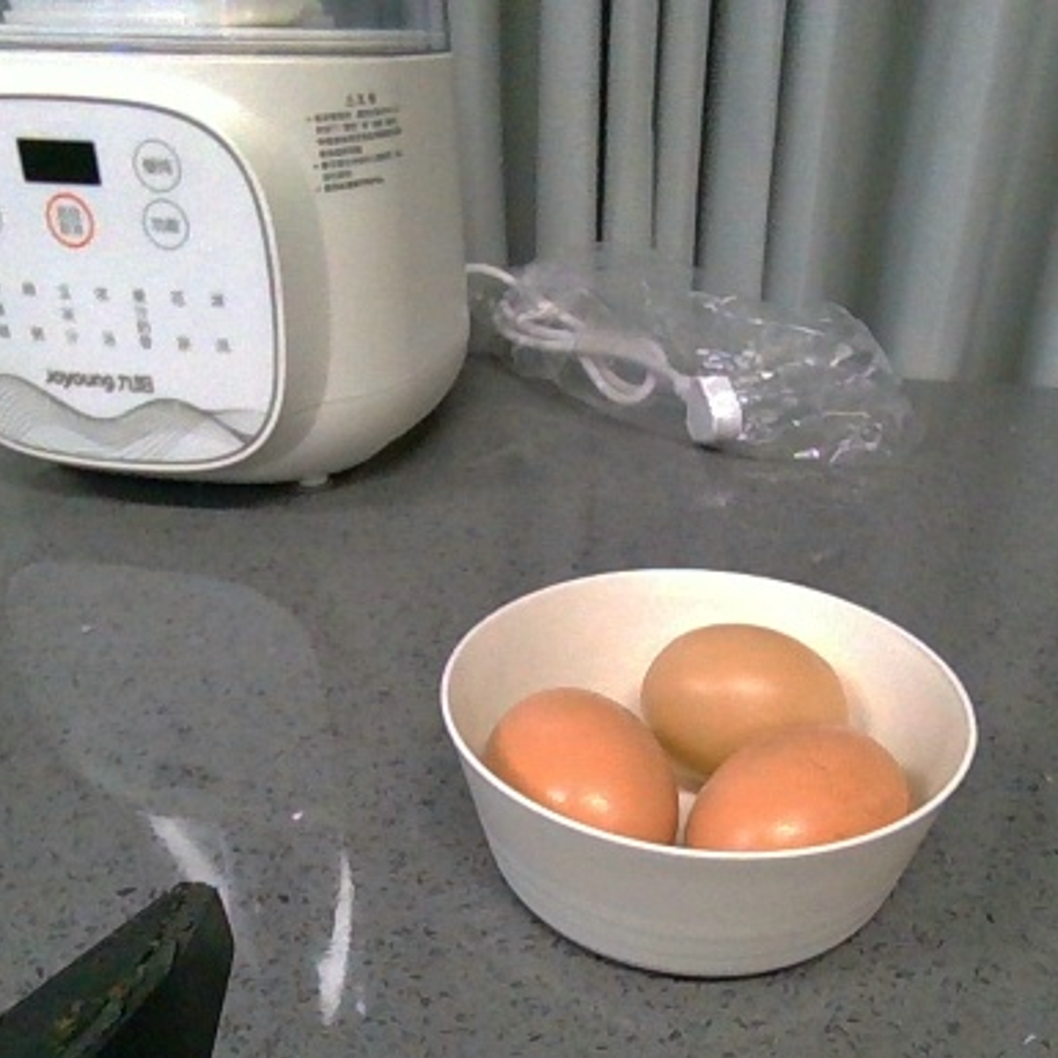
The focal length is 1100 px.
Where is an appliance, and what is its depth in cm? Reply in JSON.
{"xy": [182, 221], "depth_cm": 38.0}
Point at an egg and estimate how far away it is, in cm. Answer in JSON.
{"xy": [567, 743], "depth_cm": 24.0}
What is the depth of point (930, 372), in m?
0.655
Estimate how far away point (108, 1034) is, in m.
0.078
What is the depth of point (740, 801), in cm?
22.9
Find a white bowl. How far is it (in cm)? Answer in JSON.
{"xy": [658, 908], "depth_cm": 21.8}
